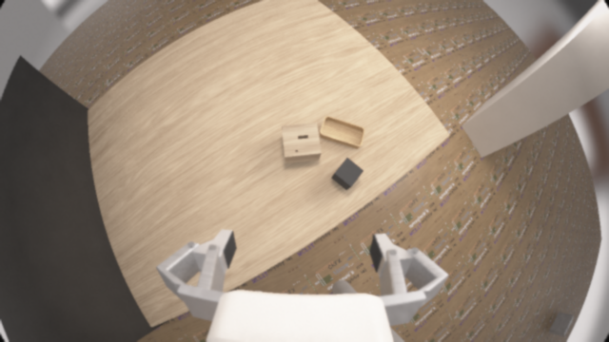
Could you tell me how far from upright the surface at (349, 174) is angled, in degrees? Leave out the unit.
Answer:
90
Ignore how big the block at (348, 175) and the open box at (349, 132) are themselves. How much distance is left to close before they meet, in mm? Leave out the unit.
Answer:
40
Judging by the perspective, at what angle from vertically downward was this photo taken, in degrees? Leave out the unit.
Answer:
14
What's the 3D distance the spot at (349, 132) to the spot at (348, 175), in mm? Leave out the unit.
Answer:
116
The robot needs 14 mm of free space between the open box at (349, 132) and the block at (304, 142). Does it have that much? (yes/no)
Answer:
No.
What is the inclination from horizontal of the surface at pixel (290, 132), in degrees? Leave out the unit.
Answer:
0
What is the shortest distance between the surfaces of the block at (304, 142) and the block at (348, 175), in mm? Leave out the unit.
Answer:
43
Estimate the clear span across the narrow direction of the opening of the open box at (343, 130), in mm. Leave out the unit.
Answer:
43
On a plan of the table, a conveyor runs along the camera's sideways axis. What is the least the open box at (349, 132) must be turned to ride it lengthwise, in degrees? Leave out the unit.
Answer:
17
